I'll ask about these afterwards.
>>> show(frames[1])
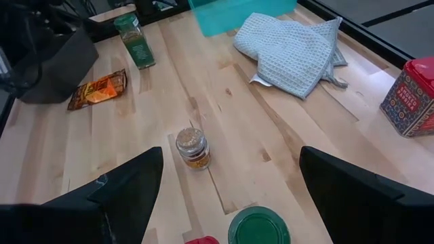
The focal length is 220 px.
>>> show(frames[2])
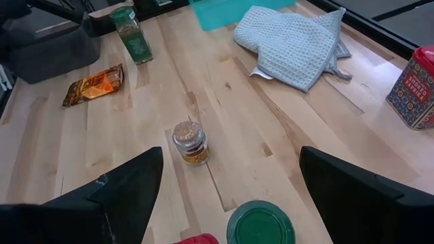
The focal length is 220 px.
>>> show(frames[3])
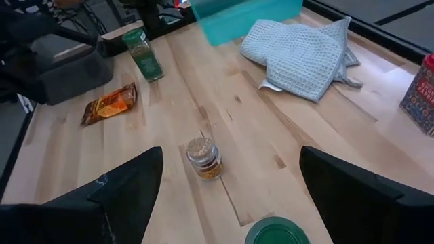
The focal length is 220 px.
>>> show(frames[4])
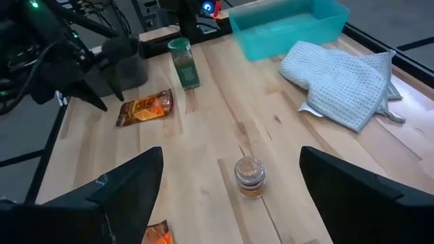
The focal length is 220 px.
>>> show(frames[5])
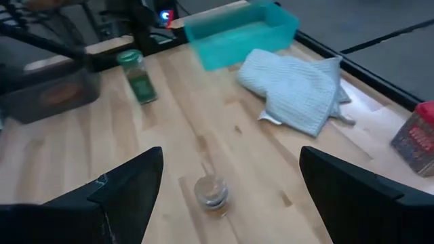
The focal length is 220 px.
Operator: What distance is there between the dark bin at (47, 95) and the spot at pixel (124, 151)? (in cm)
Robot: About 23.0 centimeters.
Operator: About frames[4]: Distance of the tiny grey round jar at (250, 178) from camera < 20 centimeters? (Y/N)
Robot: N.
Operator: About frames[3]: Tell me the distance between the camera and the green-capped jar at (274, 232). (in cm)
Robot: About 15.1 centimeters.
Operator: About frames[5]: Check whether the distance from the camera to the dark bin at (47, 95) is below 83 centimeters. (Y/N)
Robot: Y.
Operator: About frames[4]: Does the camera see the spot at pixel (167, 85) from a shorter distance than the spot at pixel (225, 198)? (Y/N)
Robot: N.
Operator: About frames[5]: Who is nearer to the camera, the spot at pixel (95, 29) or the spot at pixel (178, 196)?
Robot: The spot at pixel (178, 196).
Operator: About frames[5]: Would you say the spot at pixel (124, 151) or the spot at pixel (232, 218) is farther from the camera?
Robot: The spot at pixel (124, 151).
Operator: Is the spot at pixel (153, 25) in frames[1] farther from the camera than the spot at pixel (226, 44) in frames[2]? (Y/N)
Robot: Y.
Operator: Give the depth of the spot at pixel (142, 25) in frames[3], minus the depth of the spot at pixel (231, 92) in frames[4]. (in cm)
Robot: 19.4 centimeters.
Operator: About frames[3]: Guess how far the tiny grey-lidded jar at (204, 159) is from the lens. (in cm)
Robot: About 27.3 centimeters.
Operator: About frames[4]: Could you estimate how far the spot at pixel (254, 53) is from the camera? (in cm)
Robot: About 53.4 centimeters.
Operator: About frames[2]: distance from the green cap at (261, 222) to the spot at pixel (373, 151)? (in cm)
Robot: About 21.2 centimeters.
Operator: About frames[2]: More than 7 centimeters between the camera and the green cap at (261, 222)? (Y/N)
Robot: Y.
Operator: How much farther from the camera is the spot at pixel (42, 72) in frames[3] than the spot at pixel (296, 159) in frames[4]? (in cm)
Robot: 14.5 centimeters.
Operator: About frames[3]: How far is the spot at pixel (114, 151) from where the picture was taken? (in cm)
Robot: About 39.0 centimeters.
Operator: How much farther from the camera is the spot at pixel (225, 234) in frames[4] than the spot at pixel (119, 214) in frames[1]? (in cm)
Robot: 22.3 centimeters.
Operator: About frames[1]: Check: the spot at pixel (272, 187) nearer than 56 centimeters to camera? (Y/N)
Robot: Y.
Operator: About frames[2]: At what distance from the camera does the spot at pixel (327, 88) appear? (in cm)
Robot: About 34.8 centimeters.
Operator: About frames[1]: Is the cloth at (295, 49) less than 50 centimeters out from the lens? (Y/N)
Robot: Y.
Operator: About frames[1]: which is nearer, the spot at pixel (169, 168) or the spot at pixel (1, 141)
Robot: The spot at pixel (169, 168).
